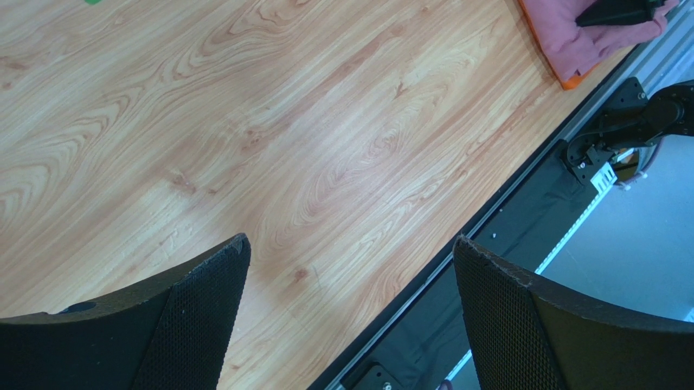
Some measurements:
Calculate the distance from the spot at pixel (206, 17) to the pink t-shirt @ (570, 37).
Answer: 48.2 cm
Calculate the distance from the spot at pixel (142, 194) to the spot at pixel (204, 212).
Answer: 6.3 cm
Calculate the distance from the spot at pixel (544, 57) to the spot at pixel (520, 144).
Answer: 13.7 cm
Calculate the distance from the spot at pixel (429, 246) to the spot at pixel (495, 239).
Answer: 11.0 cm
